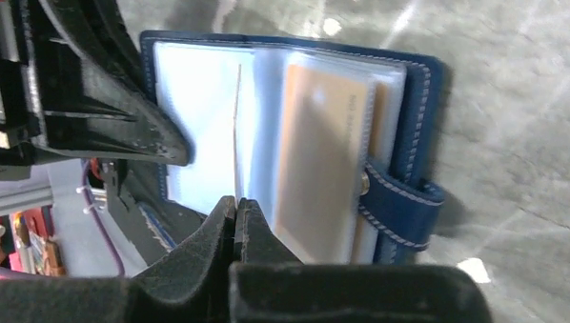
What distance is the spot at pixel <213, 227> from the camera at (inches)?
4.5 inches.
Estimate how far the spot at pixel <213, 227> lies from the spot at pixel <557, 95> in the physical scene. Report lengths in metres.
0.102 metres.
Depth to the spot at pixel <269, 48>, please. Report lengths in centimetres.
18.4 centimetres.
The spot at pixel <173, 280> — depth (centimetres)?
7.8 centimetres.
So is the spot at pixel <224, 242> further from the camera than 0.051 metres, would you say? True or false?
True.
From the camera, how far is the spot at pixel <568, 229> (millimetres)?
121 millimetres.
